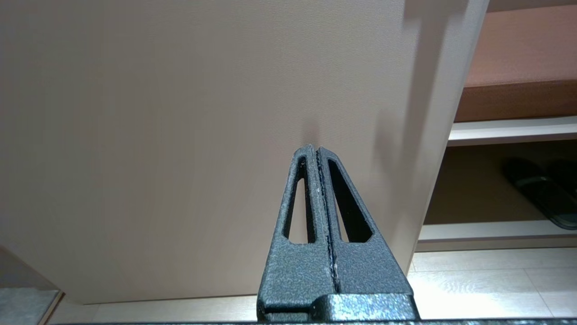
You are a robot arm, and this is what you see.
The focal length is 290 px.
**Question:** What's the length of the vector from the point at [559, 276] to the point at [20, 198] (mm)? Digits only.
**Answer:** 1324

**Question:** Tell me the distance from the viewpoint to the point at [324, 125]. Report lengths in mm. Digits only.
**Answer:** 466

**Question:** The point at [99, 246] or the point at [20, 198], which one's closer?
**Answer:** point at [20, 198]

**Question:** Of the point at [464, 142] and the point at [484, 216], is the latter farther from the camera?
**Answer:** yep

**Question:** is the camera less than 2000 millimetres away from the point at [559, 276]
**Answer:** yep

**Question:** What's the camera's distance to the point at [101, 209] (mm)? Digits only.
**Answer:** 598

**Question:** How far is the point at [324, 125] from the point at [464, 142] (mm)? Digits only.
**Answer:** 336

